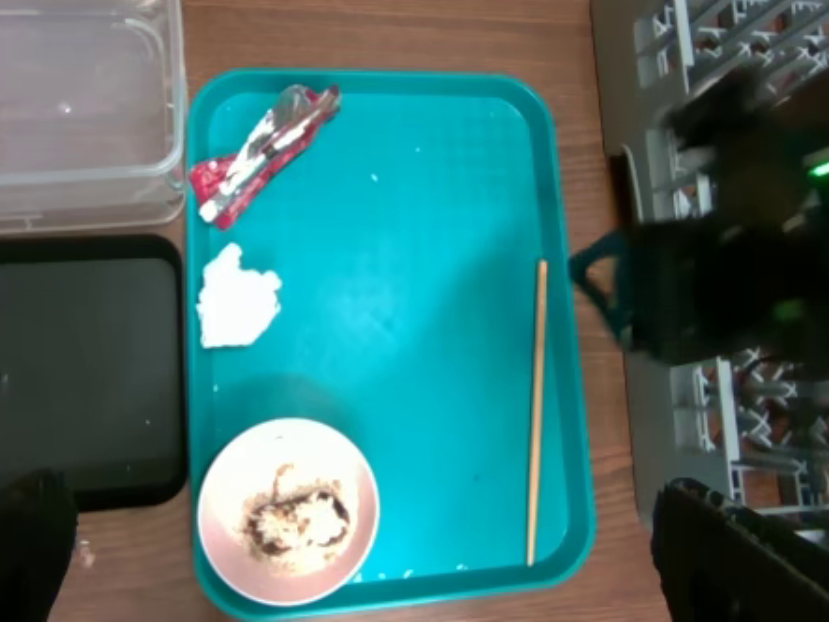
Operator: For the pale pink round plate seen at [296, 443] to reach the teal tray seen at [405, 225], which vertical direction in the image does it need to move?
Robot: up
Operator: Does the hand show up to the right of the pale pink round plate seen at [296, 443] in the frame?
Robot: yes
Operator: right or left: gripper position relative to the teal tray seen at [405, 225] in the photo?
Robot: left
